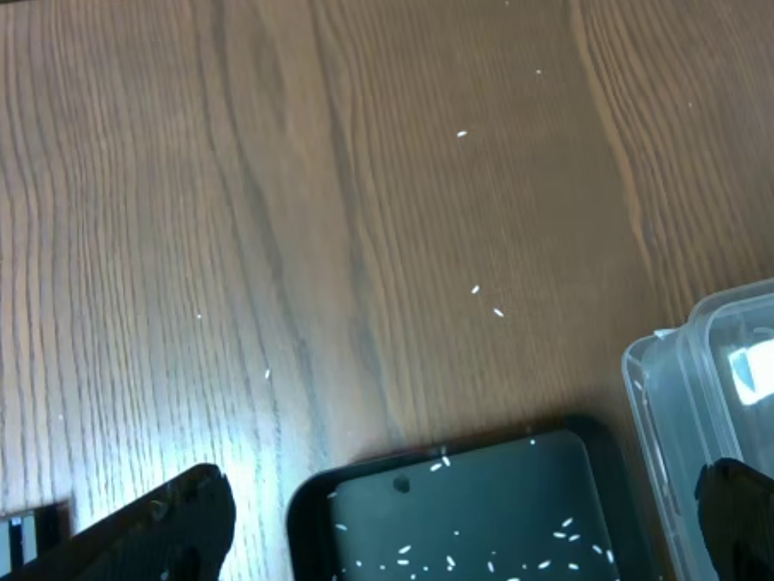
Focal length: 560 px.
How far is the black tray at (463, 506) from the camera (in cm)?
33.2
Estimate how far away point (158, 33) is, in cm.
38.6
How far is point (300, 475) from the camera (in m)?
0.33
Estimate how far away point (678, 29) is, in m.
0.42
